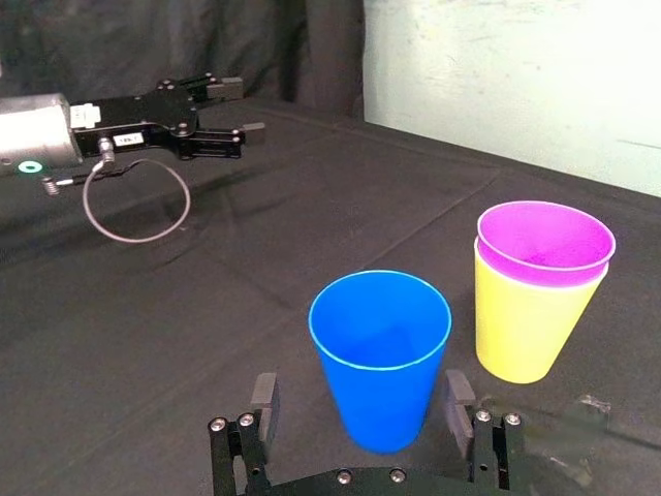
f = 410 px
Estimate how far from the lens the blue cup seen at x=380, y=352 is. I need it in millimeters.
237 mm
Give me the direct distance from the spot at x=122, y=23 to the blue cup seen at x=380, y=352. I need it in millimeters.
723 mm
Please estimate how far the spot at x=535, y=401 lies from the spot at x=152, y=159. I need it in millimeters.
574 mm
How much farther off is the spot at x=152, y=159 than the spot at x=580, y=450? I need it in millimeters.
389 mm
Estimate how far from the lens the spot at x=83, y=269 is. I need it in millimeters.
380 mm
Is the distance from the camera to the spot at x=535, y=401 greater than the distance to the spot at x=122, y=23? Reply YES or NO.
NO
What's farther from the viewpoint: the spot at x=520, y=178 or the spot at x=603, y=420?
The spot at x=520, y=178
